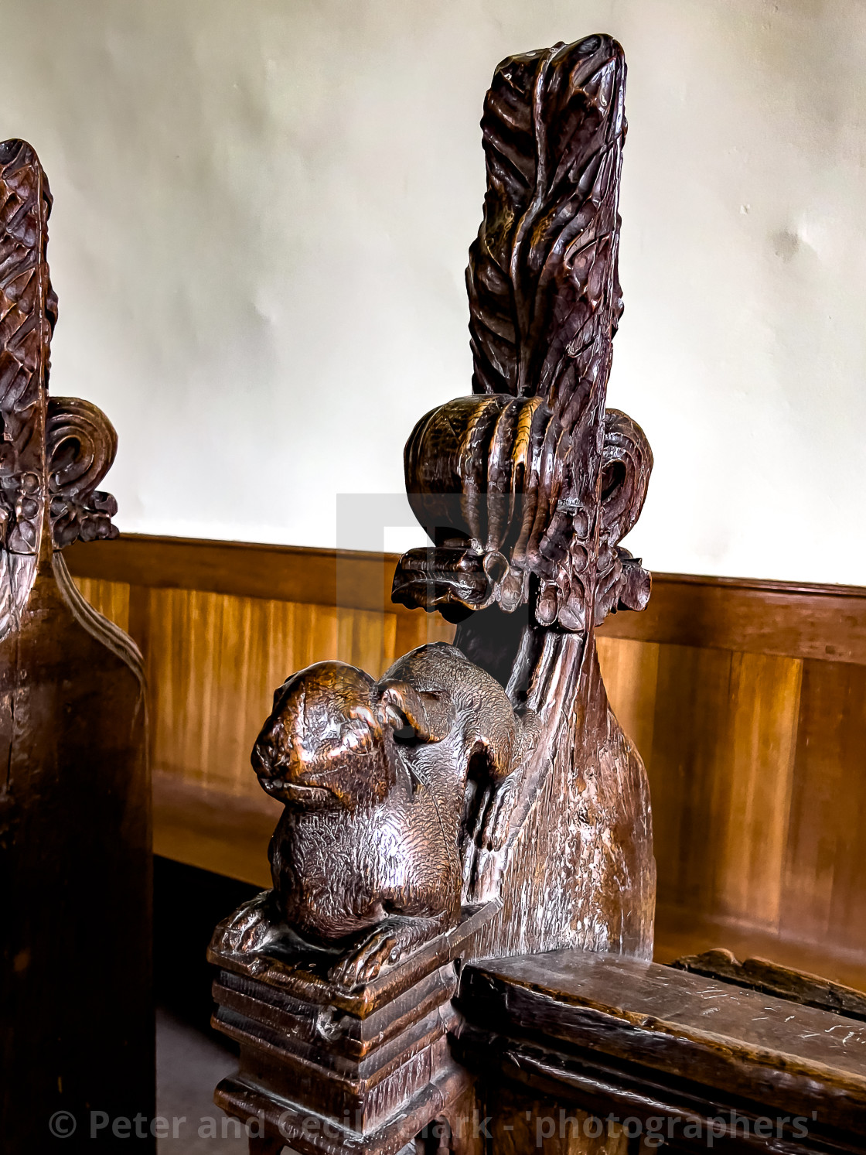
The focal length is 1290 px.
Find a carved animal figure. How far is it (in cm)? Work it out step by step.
Position in the image: (380, 801)
Opposite edges: (315, 943), (451, 647)
Apparent span = sqrt((451 - 315)^2 + (943 - 647)^2) = 326 px
Actual span: about 16.1 cm
Distance from the camera = focal length * actual span / apparent span = 1290 * 16.1 / 326 = 63.7 cm
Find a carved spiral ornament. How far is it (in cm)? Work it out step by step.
Position in the image: (79, 470)
Opposite edges: (75, 398), (84, 541)
Apparent span = sqrt((84 - 75)^2 + (541 - 398)^2) = 143 px
Actual span: about 12.9 cm
Distance from the camera = focal length * actual span / apparent span = 1290 * 12.9 / 143 = 116.4 cm
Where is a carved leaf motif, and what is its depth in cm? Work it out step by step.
Position in the image: (550, 227)
Opposite edges: (564, 46), (564, 424)
Apparent span = 424 - 46 = 378 px
Actual span: about 23.5 cm
Distance from the camera = focal length * actual span / apparent span = 1290 * 23.5 / 378 = 80.2 cm
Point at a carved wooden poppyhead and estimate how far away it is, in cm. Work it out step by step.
Position in the image: (536, 369)
Opposite edges: (513, 609), (564, 45)
Apparent span = sqrt((564 - 513)^2 + (609 - 45)^2) = 566 px
Actual span: about 35.0 cm
Distance from the camera = focal length * actual span / apparent span = 1290 * 35.0 / 566 = 79.8 cm
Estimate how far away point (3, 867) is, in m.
1.12
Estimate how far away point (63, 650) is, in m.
1.17
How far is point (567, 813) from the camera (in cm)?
80.4
